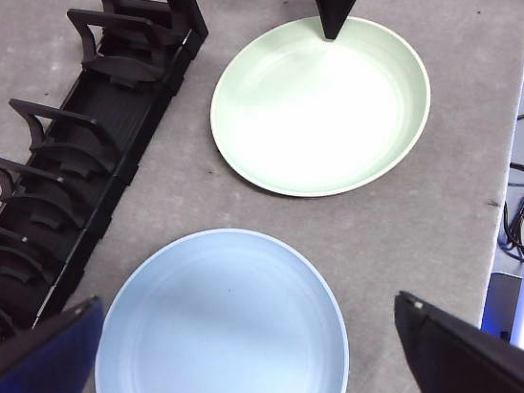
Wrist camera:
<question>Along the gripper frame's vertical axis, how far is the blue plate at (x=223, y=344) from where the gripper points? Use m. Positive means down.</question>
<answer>+0.149</answer>
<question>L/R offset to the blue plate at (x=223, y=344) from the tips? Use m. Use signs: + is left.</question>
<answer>+0.022</answer>
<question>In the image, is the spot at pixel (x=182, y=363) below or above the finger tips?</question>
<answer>below</answer>
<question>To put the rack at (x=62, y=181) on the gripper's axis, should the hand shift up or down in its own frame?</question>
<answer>down</answer>
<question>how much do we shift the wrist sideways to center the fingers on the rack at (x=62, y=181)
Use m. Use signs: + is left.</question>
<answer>+0.159</answer>
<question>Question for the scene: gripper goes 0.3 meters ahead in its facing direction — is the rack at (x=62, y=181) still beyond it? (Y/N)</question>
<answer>N</answer>
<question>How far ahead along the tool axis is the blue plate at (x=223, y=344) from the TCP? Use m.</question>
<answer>0.184</answer>
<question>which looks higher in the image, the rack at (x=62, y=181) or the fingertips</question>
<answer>the rack at (x=62, y=181)</answer>
